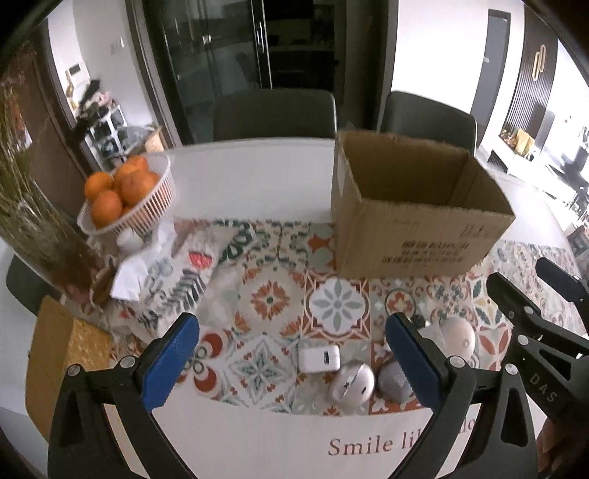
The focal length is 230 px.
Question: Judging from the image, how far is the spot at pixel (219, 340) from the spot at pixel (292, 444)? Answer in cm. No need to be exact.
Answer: 17

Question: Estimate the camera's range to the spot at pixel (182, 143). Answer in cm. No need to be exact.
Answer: 152

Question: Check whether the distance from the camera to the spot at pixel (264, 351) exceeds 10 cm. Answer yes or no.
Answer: Yes

